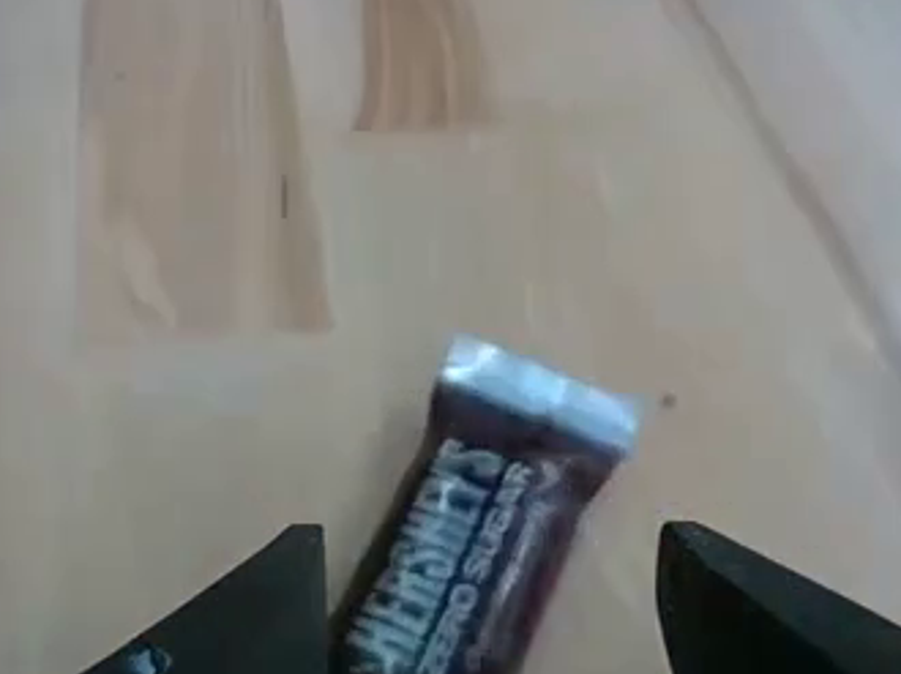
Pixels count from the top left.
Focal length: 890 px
[request] How far must I translate sideways so my jaws align with the dark brown silver-ended wrapped candy at (460,590)?
[reply] 7 mm left
[request] Teleop check — nudging the hand 19 mm forward, would it still be short of the dark brown silver-ended wrapped candy at (460,590)? (Y/N)
[reply] N
[request] I'd like to know the vertical offset, gripper frame, from my fingers' line to the dark brown silver-ended wrapped candy at (460,590).
[reply] 7 mm down
